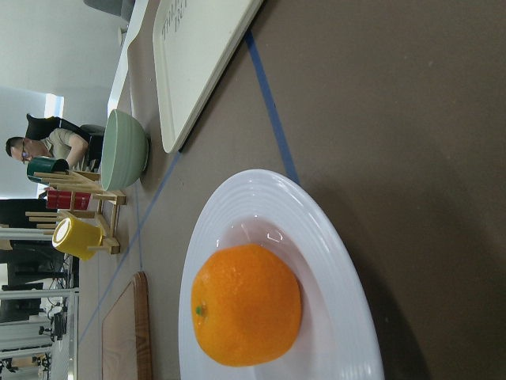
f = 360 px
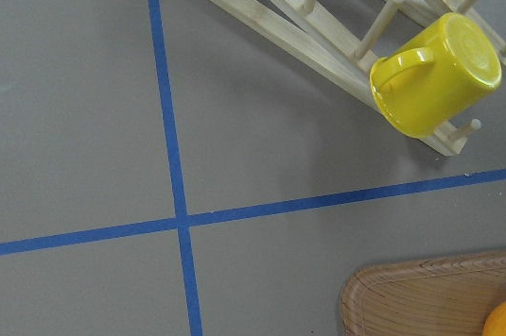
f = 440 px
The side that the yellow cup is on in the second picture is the right.
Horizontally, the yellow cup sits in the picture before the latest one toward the left.
